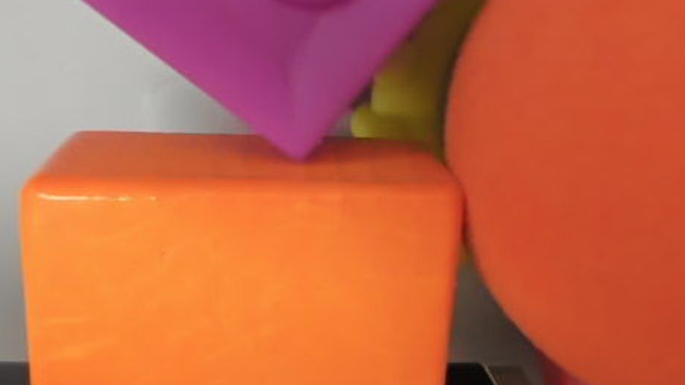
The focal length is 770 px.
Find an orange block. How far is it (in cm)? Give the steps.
Pixel: (237, 307)
Edge pixels: (28, 336), (447, 336)
Size in the image = 447 − 28 = 419 px
Physical size ≈ 4.2 cm
Distance from the camera = focal length × physical size ÷ size in the image = 770 × 4.2 ÷ 419 = 7.7 cm
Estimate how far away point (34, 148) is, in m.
0.13
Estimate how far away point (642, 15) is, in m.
0.06
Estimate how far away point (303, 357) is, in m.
0.08
